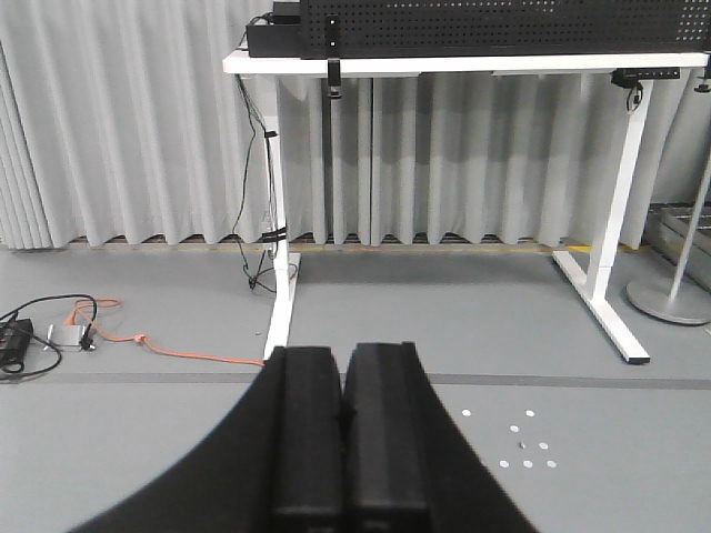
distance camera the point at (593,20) 1.3 meters
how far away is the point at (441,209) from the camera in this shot 2.2 meters
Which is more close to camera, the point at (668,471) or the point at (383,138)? the point at (668,471)
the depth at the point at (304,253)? 2.2 meters
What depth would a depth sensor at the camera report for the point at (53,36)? 1.9 meters
